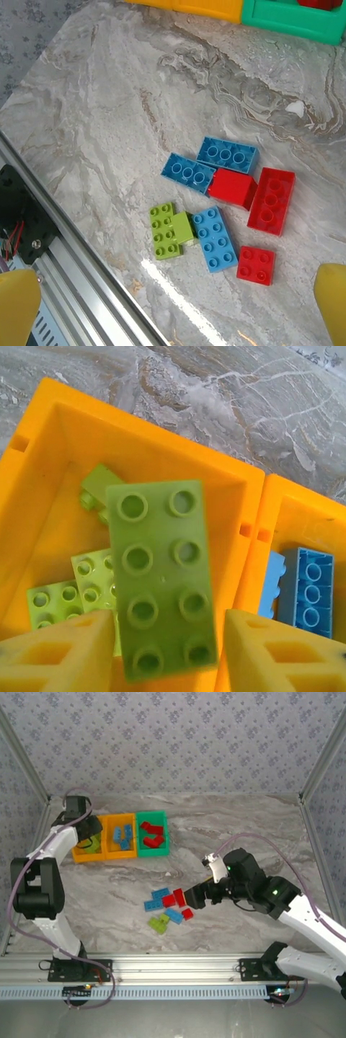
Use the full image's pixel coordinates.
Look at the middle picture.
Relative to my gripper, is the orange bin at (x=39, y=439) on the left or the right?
left
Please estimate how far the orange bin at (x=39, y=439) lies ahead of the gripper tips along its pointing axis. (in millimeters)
61
